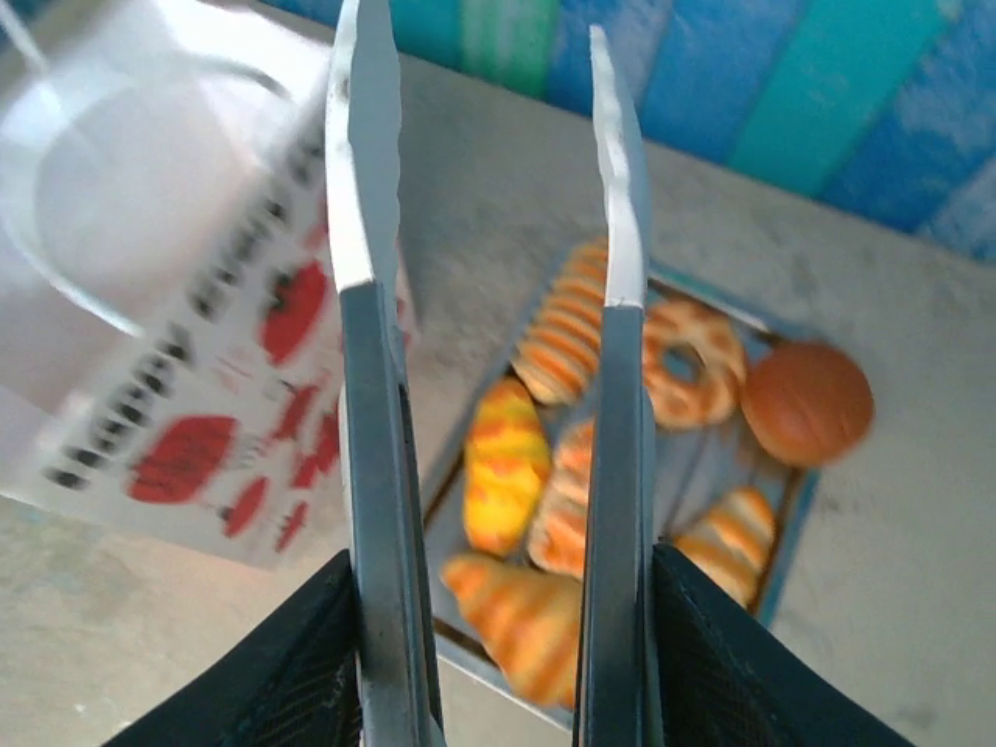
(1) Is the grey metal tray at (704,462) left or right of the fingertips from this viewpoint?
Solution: right
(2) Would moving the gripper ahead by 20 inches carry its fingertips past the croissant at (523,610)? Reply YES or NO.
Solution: YES
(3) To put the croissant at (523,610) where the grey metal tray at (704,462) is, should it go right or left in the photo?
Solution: right
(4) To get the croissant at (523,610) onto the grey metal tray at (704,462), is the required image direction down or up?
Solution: up
